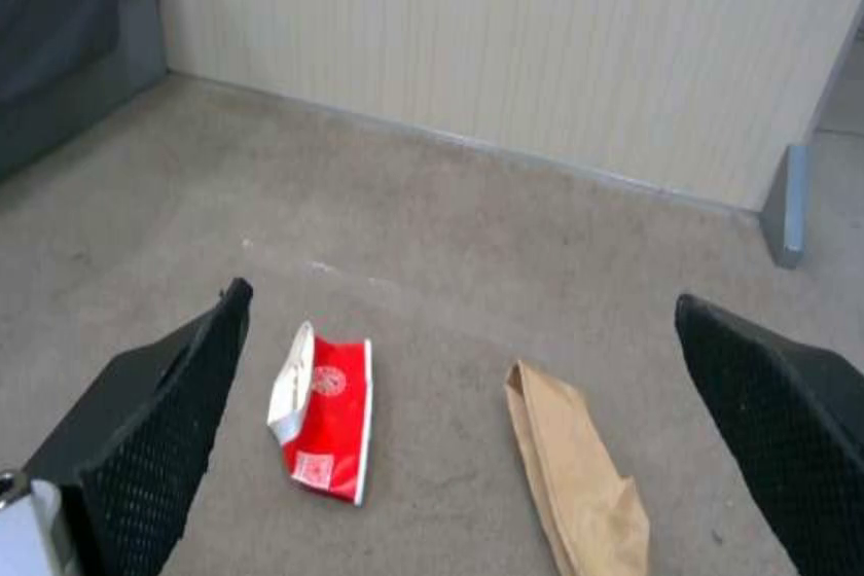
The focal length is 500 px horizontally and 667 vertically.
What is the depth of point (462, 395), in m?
0.576
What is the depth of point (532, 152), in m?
0.995
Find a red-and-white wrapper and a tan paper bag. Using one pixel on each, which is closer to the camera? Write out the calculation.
Red-and-white wrapper: at (321, 392), depth ≈ 52.7 cm
Tan paper bag: at (591, 515), depth ≈ 43.5 cm
Compare the depths: 43.5 < 52.7
Closer to the camera: tan paper bag
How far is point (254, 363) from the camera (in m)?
0.575
